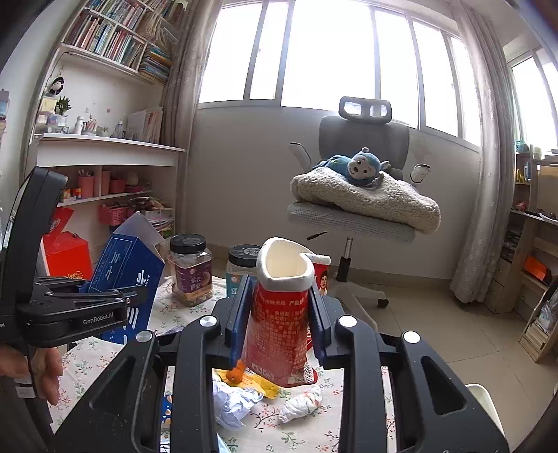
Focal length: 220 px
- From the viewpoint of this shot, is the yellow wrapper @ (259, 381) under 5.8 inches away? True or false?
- false
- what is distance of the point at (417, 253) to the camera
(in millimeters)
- ~1222 millimeters
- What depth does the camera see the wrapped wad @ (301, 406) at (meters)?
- ~0.23 meters
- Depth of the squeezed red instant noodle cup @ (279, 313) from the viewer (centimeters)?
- ~9 centimeters
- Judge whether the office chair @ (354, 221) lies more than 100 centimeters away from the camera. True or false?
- false
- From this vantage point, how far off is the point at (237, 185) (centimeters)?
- ~135 centimeters
